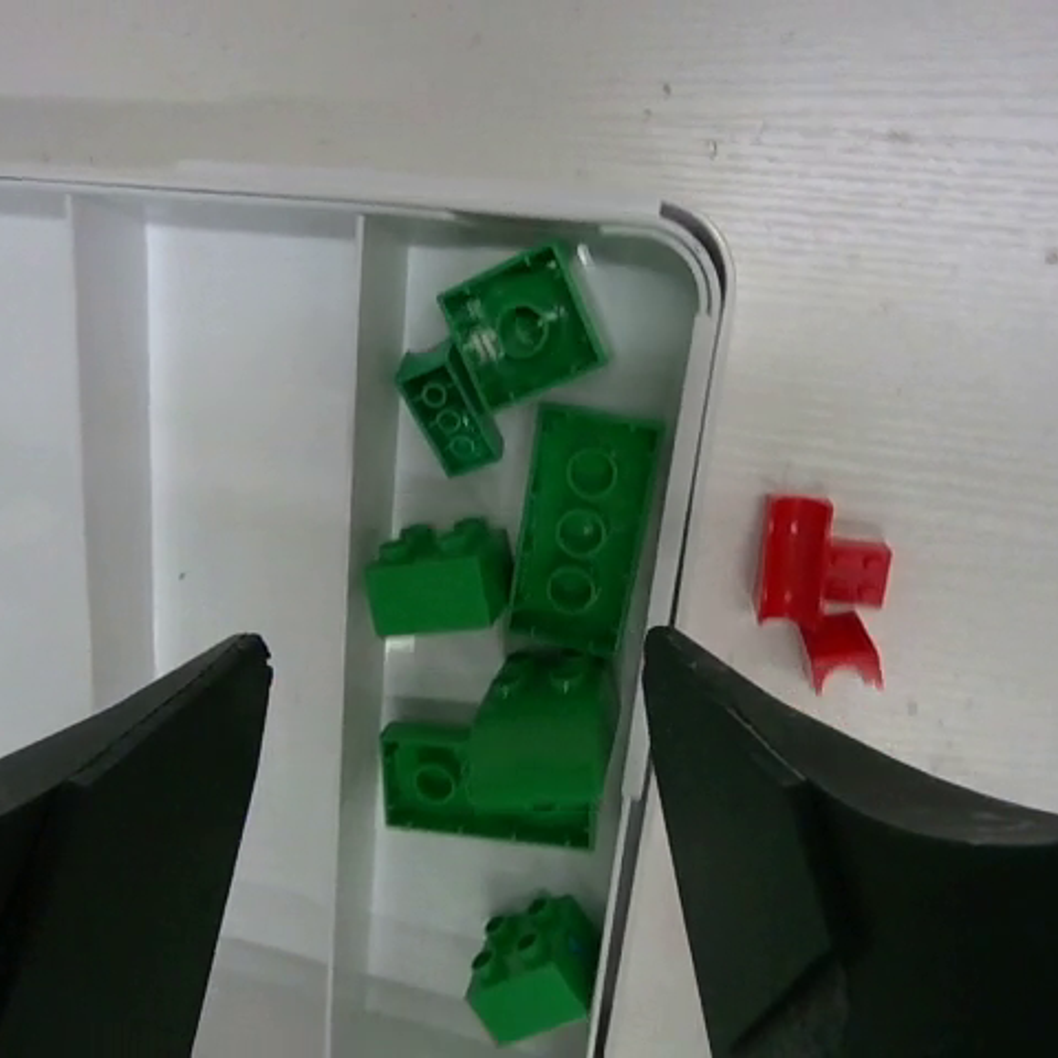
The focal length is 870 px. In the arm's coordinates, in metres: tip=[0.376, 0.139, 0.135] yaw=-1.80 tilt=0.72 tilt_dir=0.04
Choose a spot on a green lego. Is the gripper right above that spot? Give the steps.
Green lego: at (521, 325)
Going straight down, the gripper lands at: (542, 549)
Offset right in the picture ≈ -0.003 m
Offset up in the picture ≈ 0.057 m
Picture right, in the arm's axes = (cos(yaw), sin(yaw)) = (cos(-1.80), sin(-1.80)) = (-0.227, -0.974)
Picture up, in the arm's axes = (-sin(yaw), cos(yaw)) = (0.974, -0.227)
Move = offset right × picture right + offset up × picture up = -0.003 × (-0.227, -0.974) + 0.057 × (0.974, -0.227) = (0.056, -0.010) m
Goal = tip + move = (0.376, 0.139) + (0.056, -0.010) = (0.432, 0.129) m
Length of the move = √(0.056² + (-0.010)²) = 0.057 m
Lined up (within 0.02 m)? 0.057 ≥ 0.02, so no
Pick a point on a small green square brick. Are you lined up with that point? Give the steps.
Small green square brick: at (536, 964)
Going straight down, the gripper lands at: (542, 549)
Offset right in the picture ≈ -0.001 m
Offset up in the picture ≈ -0.116 m
Picture right, in the arm's axes = (cos(yaw), sin(yaw)) = (cos(-1.80), sin(-1.80)) = (-0.227, -0.974)
Picture up, in the arm's axes = (-sin(yaw), cos(yaw)) = (0.974, -0.227)
Move = offset right × picture right + offset up × picture up = -0.001 × (-0.227, -0.974) + (-0.116) × (0.974, -0.227) = (-0.113, 0.027) m
Goal = tip + move = (0.376, 0.139) + (-0.113, 0.027) = (0.263, 0.166) m
Length of the move = √((-0.113)² + 0.027²) = 0.116 m
Lined up (within 0.02 m)? 0.116 ≥ 0.02, so no
